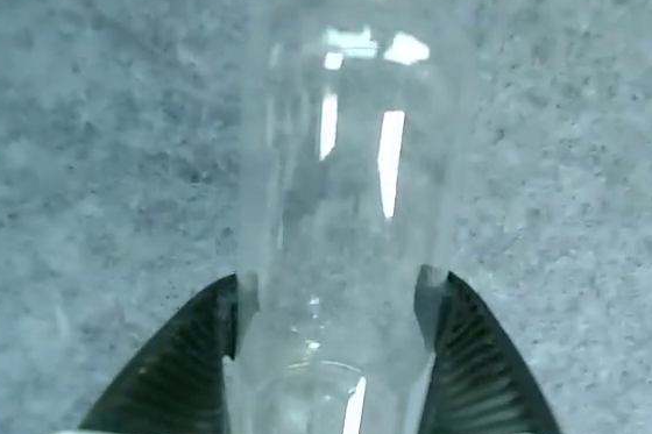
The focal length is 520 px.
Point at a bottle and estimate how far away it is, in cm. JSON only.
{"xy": [362, 95], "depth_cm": 12.4}
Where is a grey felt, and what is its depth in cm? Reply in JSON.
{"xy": [106, 14], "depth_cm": 12.3}
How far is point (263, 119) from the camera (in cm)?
12.9
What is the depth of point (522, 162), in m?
0.142
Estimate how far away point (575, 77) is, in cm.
13.8
